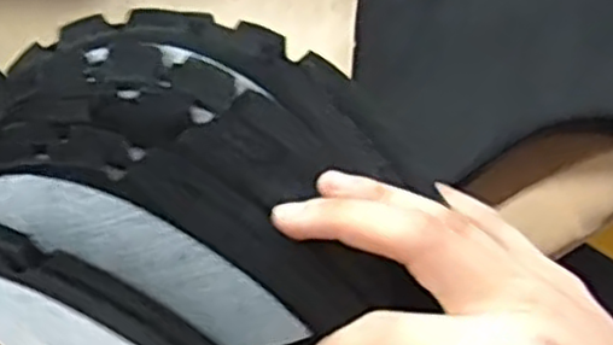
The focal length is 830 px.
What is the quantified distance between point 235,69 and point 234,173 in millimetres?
40

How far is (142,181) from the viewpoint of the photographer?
28.4 cm

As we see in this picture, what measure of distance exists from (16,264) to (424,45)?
0.990 ft

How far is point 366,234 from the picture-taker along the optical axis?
28.2 cm

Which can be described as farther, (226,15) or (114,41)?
(226,15)

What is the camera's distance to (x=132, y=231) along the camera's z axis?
28.9cm

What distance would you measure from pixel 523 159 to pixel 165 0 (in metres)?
0.232

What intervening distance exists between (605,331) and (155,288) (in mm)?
155

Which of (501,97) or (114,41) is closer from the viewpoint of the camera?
(114,41)

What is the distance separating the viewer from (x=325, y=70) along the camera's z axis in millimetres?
324

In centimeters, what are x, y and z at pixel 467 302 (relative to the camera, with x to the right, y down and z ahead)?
(5.2, 4.3, 29.0)

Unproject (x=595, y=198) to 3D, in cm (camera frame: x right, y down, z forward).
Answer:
(15.4, 1.4, 49.0)

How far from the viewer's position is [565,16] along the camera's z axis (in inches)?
19.46

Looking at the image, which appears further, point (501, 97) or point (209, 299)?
point (501, 97)

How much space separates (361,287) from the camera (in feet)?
0.997

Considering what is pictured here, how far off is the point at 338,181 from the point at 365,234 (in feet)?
0.091

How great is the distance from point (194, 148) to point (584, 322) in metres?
0.144

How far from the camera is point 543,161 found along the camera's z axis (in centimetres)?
49.2

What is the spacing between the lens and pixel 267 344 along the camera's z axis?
0.303 metres

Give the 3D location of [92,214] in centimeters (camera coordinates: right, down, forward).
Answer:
(-7.7, 1.5, 29.1)

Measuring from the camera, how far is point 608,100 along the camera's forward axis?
476 millimetres
